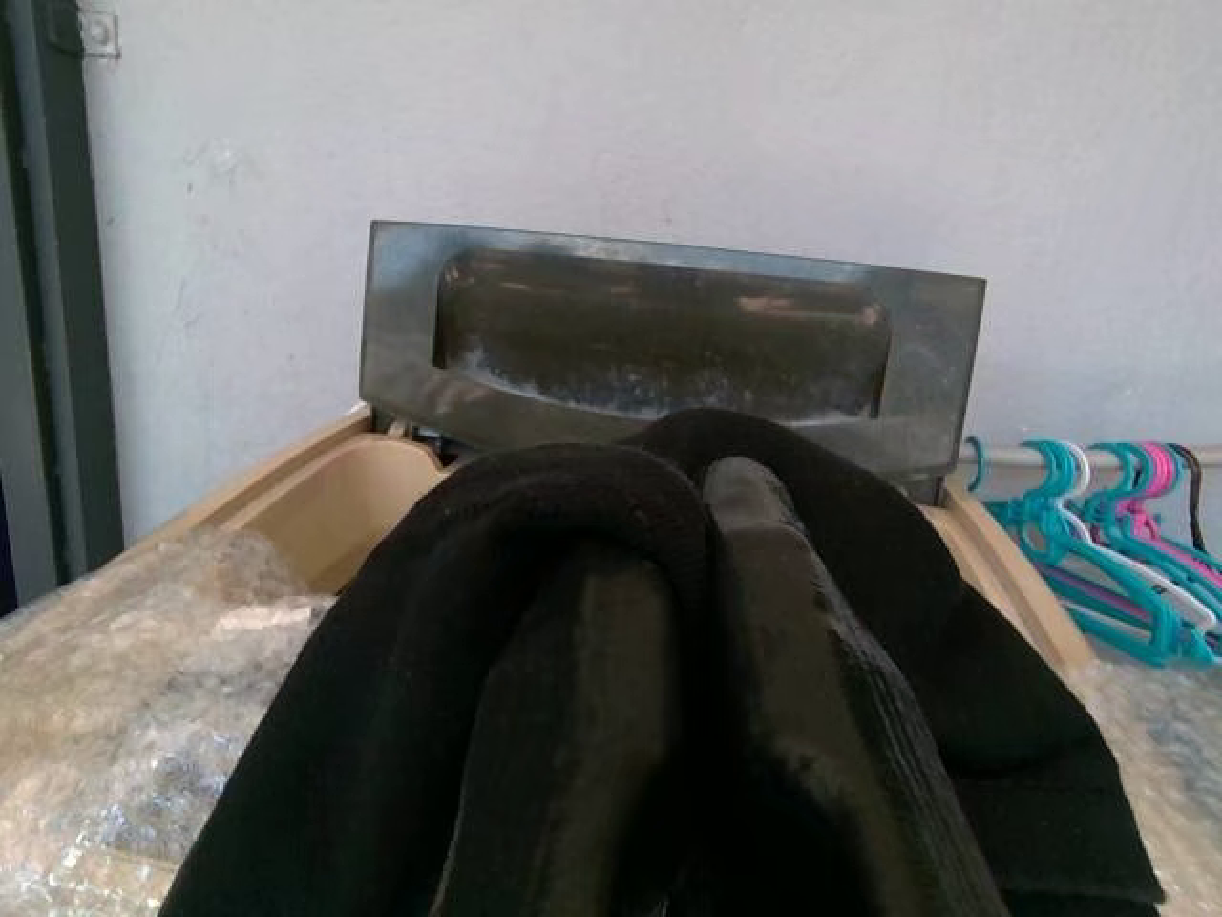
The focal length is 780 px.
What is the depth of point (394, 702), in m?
0.06
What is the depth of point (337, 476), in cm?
55.1
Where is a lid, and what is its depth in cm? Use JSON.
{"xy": [506, 335], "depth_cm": 57.0}
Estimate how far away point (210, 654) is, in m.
0.30
